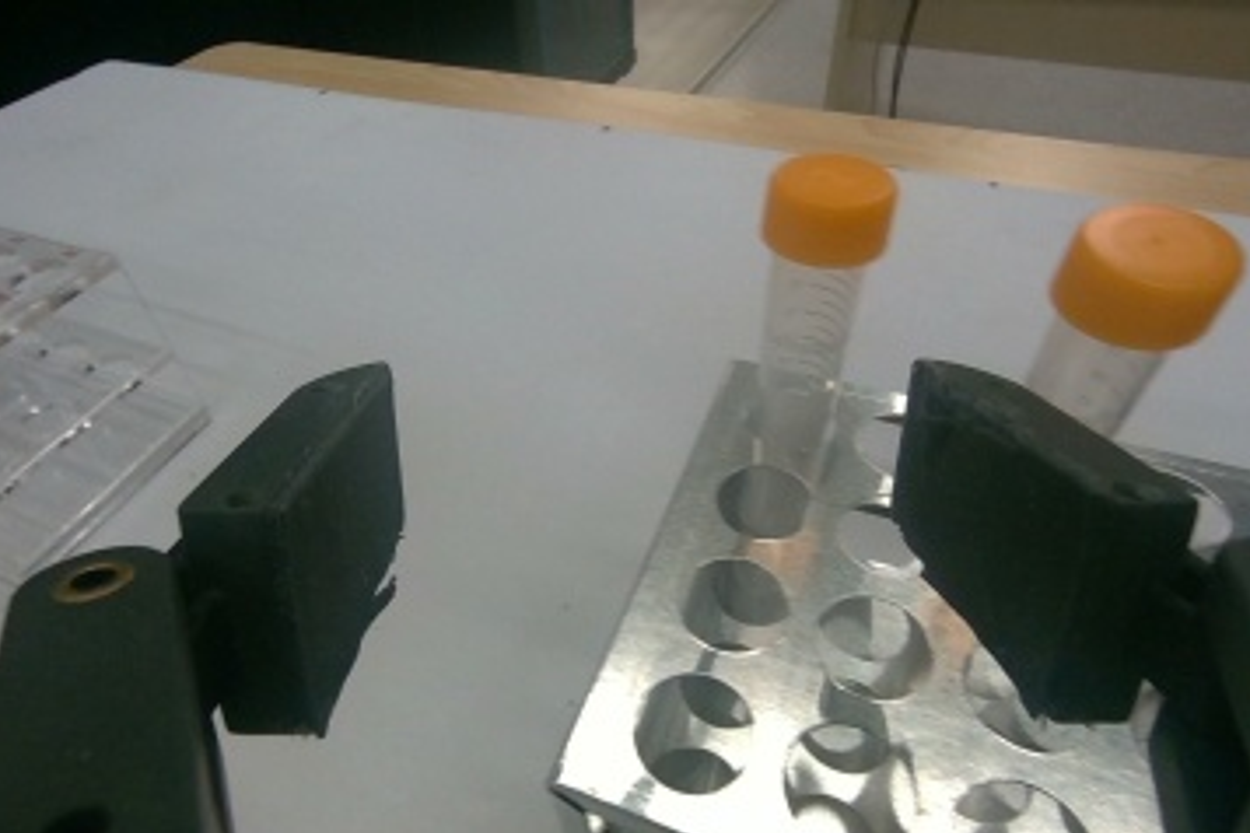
(1) Can I get the width of the orange cap located at [828, 201]?
Solution: about 0.020 m
